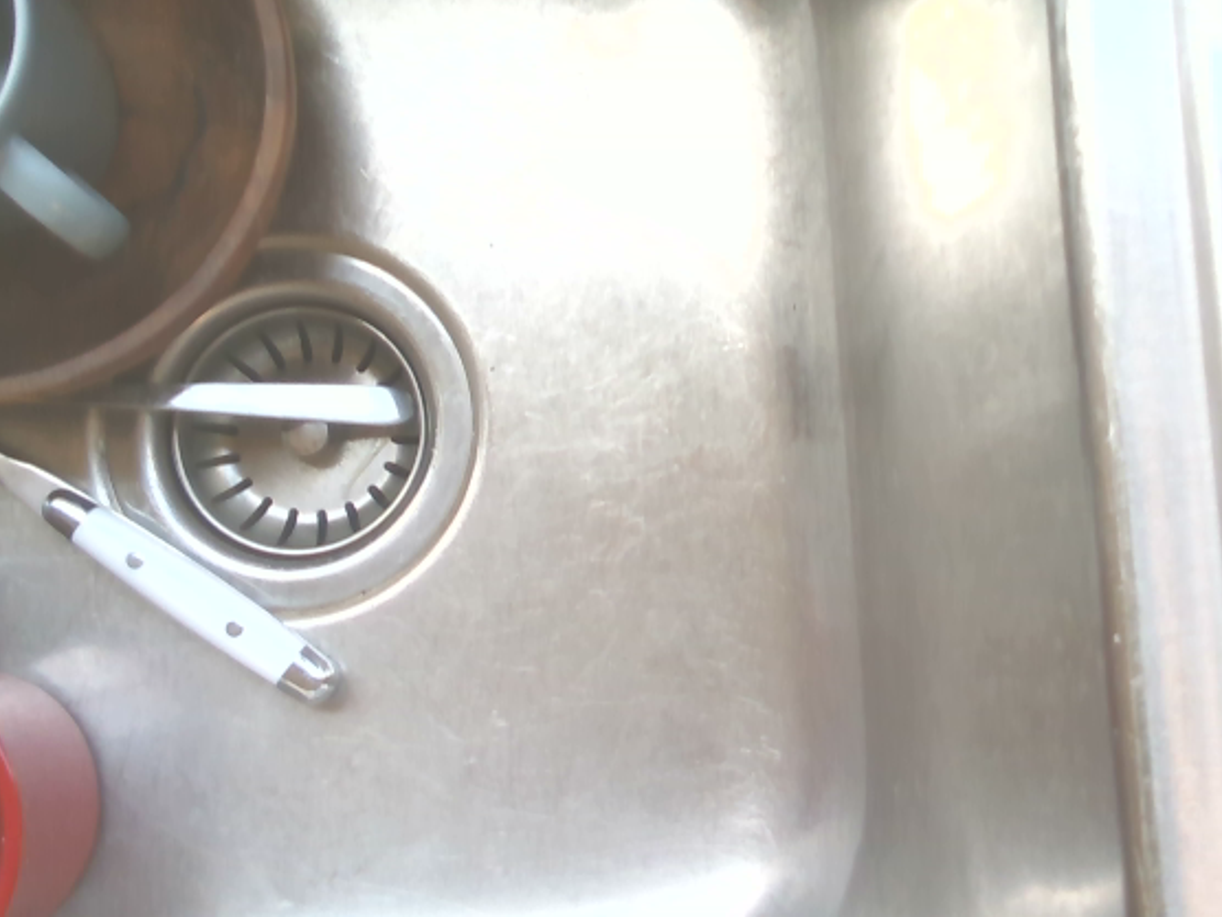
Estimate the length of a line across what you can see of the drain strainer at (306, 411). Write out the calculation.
Actual size ≈ 7.7 cm
Edges: (271, 555), (332, 310)
Size in pixels = sqrt((332 - 271)^2 + (555 - 310)^2) = 252 px
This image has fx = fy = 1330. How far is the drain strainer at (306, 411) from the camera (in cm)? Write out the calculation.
Depth = focal length * actual size / size in pixels = 1330 * 7.7 / 252 = 40.6 cm
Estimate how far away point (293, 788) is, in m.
0.398
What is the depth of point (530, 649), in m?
0.402
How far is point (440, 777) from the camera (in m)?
0.399
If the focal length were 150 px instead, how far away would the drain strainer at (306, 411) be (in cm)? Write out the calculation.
Depth = focal length * actual size / size in pixels = 150 * 7.7 / 252 = 4.6 cm
